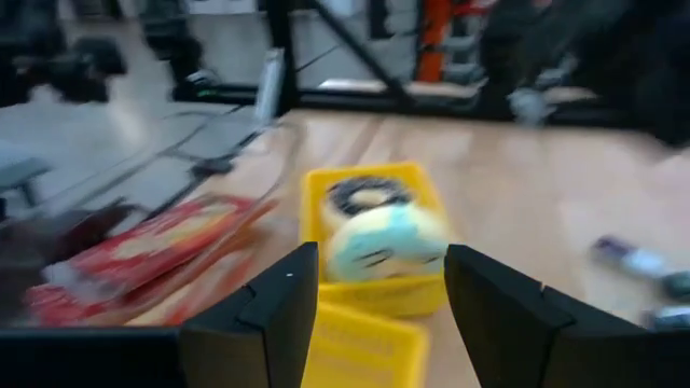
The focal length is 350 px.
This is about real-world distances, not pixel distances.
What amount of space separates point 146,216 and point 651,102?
45.0cm

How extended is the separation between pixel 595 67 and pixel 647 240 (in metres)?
0.184

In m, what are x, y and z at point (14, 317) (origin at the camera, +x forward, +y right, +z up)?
(0.250, -0.241, -0.088)

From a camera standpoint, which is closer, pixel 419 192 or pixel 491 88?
pixel 419 192

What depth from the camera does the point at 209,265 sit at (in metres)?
0.251

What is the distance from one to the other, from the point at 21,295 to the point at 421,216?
305mm

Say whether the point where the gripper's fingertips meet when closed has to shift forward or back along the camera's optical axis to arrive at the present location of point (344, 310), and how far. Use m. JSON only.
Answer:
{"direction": "forward", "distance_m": 0.098}

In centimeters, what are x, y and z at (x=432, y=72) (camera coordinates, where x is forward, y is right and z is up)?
(230.9, 57.4, 82.1)

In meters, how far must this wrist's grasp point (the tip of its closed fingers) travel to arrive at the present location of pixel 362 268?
0.104

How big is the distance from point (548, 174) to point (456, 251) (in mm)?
379

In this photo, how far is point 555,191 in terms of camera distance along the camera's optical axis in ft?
1.250

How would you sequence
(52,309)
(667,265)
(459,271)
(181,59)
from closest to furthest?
(459,271)
(52,309)
(667,265)
(181,59)

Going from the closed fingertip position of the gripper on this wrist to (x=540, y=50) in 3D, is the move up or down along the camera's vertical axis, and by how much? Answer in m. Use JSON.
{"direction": "up", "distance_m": 0.110}

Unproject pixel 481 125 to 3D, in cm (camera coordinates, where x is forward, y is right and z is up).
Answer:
(53.6, 20.8, 10.9)

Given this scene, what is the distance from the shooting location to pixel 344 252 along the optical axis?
205mm

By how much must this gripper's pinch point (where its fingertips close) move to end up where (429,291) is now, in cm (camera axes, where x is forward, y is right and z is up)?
(12.5, 4.5, -4.6)

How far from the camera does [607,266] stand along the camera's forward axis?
11.37 inches

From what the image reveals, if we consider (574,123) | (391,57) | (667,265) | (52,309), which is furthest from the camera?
(391,57)

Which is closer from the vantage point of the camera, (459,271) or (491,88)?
(459,271)

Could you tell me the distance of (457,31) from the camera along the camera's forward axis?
2059 millimetres

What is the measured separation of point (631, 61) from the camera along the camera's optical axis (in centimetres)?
21.6

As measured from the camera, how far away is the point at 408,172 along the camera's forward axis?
33.6 centimetres

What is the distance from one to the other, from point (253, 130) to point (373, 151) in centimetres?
21.3

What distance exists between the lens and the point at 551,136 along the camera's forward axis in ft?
1.612

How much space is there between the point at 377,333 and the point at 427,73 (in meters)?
2.376

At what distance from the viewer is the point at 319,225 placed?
0.301 metres
